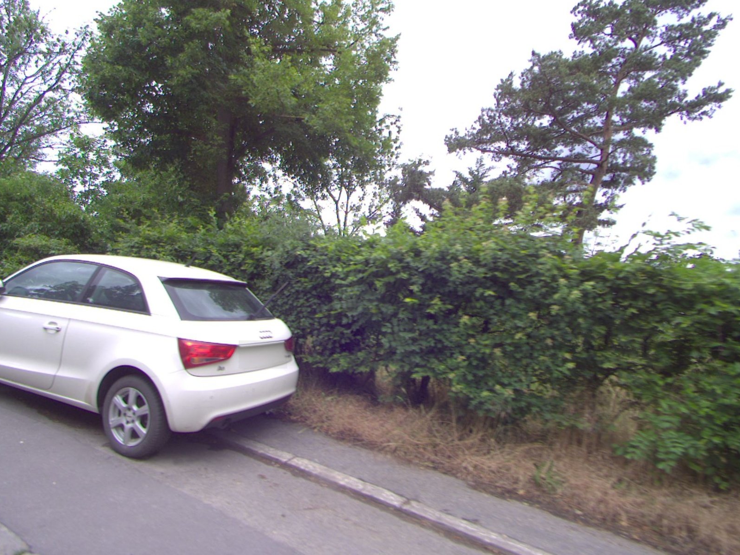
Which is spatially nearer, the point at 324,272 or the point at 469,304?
the point at 469,304

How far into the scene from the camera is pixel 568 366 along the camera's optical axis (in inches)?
144

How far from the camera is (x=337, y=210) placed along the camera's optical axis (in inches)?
712

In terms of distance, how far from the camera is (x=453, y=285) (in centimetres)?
412

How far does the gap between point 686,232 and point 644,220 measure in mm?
332

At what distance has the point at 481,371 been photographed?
3977 mm

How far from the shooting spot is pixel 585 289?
3.58 metres

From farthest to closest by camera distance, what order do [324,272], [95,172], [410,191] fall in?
[95,172]
[410,191]
[324,272]

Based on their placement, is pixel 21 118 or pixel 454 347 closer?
pixel 454 347

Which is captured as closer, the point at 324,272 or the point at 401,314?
the point at 401,314

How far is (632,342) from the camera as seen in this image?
11.5 feet

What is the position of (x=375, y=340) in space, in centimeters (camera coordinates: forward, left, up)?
(506, -6, -67)

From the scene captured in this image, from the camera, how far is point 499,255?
13.1ft

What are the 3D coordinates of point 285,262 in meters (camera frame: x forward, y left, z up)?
(5.23, 0.97, 0.16)

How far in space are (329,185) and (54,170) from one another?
34.1 feet

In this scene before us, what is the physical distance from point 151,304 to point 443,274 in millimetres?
2476

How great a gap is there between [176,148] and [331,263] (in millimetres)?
6272

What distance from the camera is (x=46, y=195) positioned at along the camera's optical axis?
1187 centimetres

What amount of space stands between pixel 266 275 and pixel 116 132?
211 inches

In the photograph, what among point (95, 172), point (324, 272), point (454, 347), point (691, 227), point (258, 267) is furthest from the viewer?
point (95, 172)

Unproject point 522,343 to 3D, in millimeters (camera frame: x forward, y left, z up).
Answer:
(4079, -1365, -568)

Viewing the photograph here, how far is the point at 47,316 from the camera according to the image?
3709 mm

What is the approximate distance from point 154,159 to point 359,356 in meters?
8.72
